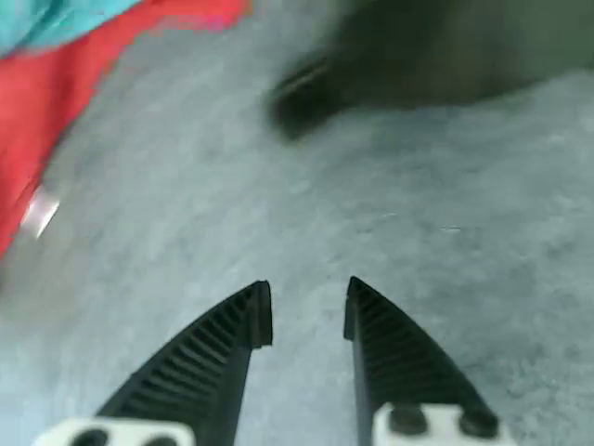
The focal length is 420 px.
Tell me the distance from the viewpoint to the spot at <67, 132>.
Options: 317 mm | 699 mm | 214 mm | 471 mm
214 mm
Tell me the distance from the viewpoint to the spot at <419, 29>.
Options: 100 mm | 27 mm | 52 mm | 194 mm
194 mm
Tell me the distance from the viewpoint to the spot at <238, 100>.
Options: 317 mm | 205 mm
205 mm
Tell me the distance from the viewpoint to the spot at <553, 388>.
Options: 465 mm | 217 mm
217 mm
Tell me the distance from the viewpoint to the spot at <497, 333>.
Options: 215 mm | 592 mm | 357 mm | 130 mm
215 mm
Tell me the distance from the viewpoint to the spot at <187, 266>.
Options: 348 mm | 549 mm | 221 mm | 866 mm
221 mm
